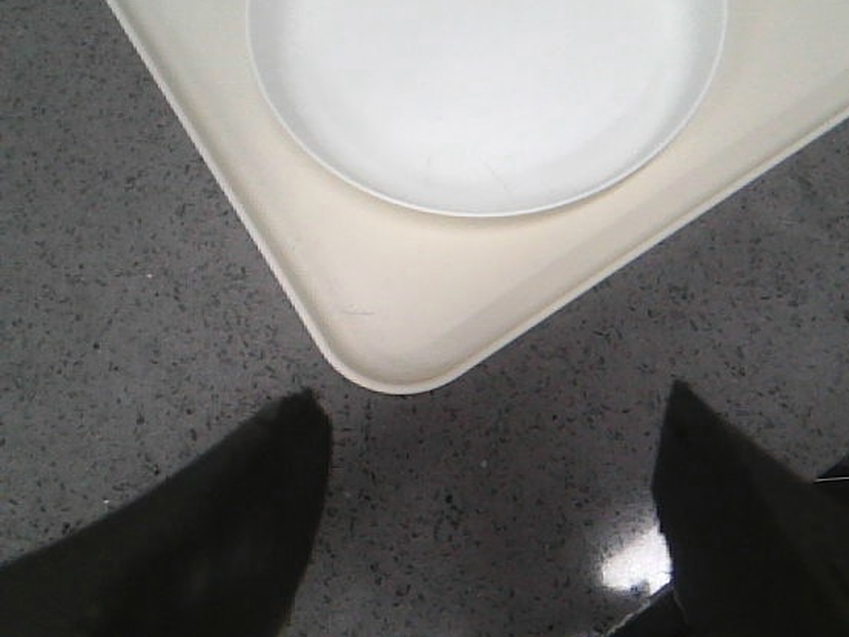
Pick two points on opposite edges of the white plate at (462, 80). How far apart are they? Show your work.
Real size: about 17.3 cm
Opposite edges: (260, 81), (708, 81)
Size in the image = 708 - 260 = 448 px
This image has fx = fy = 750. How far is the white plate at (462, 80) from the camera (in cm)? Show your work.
Depth = focal length * real size / size in the image = 750 * 17.3 / 448 = 29.0 cm
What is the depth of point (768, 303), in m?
0.274
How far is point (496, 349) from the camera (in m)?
0.262
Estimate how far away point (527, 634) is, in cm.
24.0
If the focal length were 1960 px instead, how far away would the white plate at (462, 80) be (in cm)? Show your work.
Depth = focal length * real size / size in the image = 1960 * 17.3 / 448 = 75.7 cm
